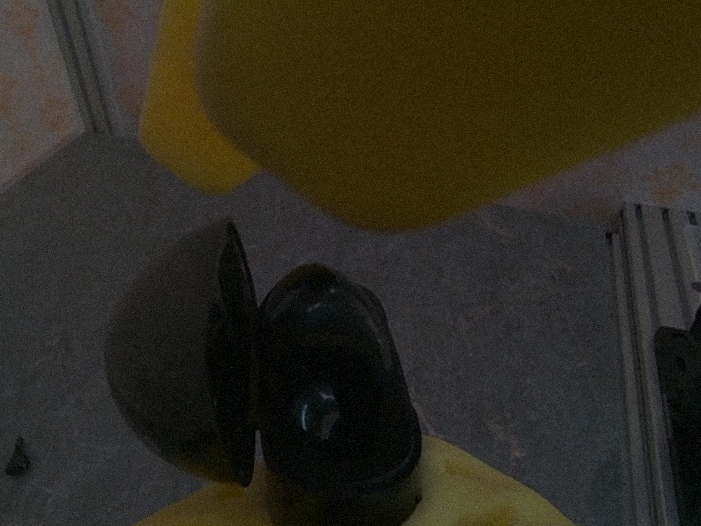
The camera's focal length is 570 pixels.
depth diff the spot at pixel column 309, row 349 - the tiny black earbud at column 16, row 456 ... -327mm
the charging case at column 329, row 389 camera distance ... 77mm
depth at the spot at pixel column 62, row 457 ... 414mm
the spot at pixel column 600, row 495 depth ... 410mm
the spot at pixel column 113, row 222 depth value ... 637mm
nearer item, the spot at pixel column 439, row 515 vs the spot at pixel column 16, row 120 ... the spot at pixel column 439, row 515
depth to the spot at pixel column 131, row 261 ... 587mm
